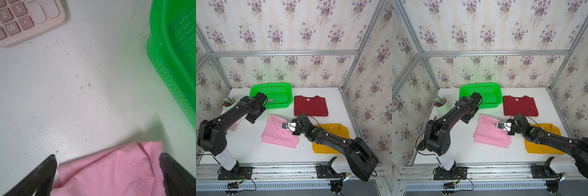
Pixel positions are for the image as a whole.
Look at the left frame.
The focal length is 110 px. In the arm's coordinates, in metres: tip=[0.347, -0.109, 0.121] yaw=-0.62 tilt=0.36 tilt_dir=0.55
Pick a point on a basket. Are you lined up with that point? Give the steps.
Basket: at (175, 73)
Going straight down, the gripper lands at: (101, 116)
Gap right in the picture ≈ 0.075 m
Gap up in the picture ≈ 0.070 m
Picture right, in the arm's axes = (cos(yaw), sin(yaw)) = (cos(-0.62), sin(-0.62)) = (0.814, -0.581)
Picture up, in the arm's axes = (-sin(yaw), cos(yaw)) = (0.581, 0.814)
Move = gap right · picture right + gap up · picture up = 0.075 · (0.814, -0.581) + 0.070 · (0.581, 0.814) = (0.102, 0.013) m
Goal = tip + move = (0.347, -0.109) + (0.102, 0.013) = (0.449, -0.096) m
Length of the move = √(0.102² + 0.013²) = 0.103 m
Lined up (within 0.02 m)? 0.103 ≥ 0.02, so no
